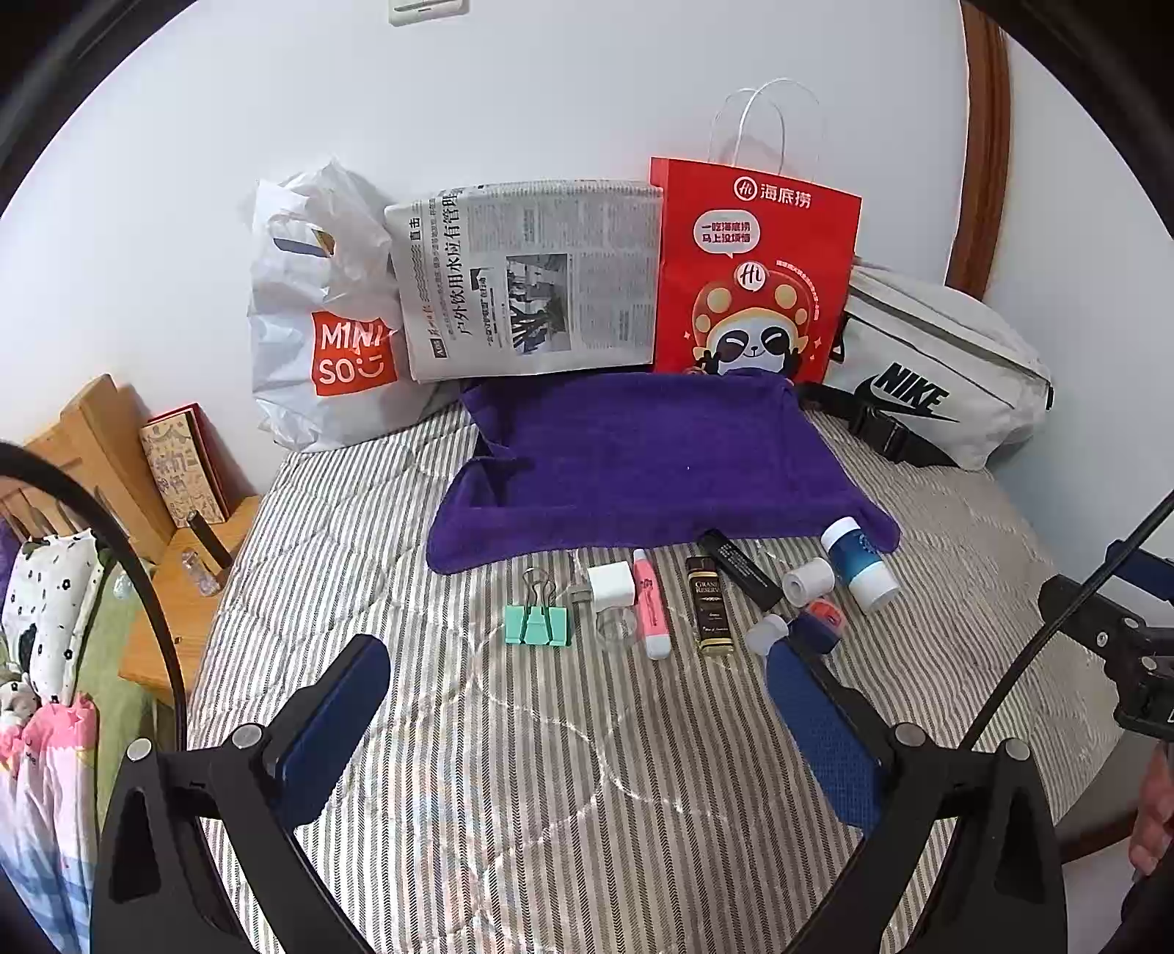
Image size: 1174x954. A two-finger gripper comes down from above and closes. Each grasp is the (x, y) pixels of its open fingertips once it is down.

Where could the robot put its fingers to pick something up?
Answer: [[533, 654], [541, 603]]

